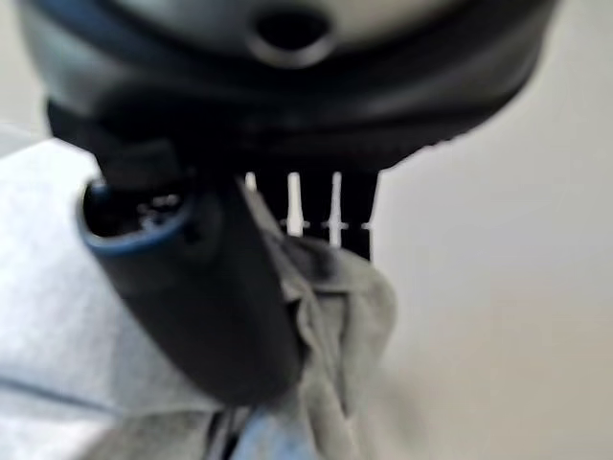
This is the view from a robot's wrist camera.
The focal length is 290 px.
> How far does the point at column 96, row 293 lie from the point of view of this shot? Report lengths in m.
The depth is 0.078 metres.
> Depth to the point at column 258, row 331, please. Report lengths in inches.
Roughly 2.9 inches from the viewpoint.
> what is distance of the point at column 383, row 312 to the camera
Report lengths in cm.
11.1 centimetres.
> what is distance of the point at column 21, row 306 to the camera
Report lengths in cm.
I'd say 7.5 centimetres.
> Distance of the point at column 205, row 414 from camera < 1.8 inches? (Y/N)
N
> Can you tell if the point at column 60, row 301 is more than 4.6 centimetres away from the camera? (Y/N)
Y
